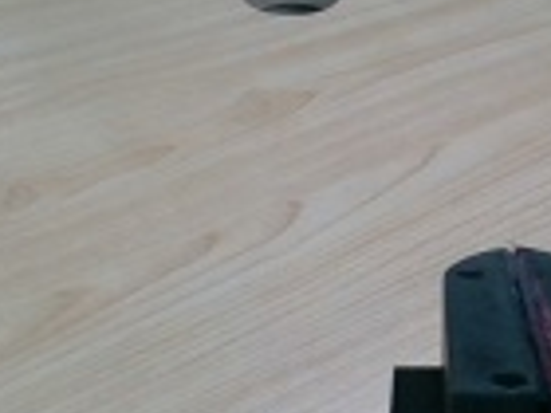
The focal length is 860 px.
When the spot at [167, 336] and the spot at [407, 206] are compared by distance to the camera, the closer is the spot at [167, 336].
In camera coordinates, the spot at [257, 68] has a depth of 392 millimeters.
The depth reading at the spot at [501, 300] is 95 millimeters.
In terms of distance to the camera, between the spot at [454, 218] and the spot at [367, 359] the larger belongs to the spot at [454, 218].
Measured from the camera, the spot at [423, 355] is 253 millimeters away.
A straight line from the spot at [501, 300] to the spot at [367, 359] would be 162 millimeters long.
